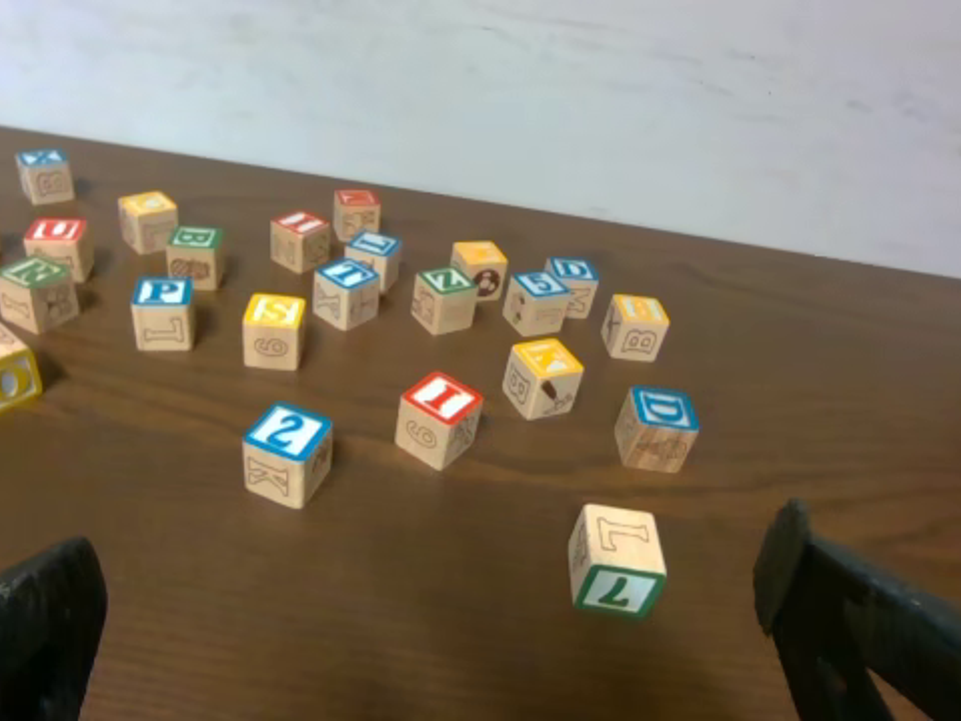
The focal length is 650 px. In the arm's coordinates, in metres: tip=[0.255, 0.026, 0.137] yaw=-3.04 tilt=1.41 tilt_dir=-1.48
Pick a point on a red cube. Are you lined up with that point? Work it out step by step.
Red cube: pixel (439, 417)
Going straight down, the gripper lands: below the image
Gap right in the image: about 0.017 m
Gap up in the image: about 0.177 m
Image right, in the arm's axes = (cos(yaw), sin(yaw)) = (cos(-3.04), sin(-3.04)) = (-0.995, -0.101)
Image up, in the arm's axes = (-sin(yaw), cos(yaw)) = (0.101, -0.995)
Move = gap right * image right + gap up * image up = 0.017 * (-0.995, -0.101) + 0.177 * (0.101, -0.995) = (0.001, -0.178) m
New position = tip + move = (0.255, 0.026) + (0.001, -0.178) = (0.256, -0.152) m
Length of the move = sqrt(0.001^2 + (-0.178)^2) = 0.178 m
Lined up (within 0.02 m)? 0.178 >= 0.02, so no
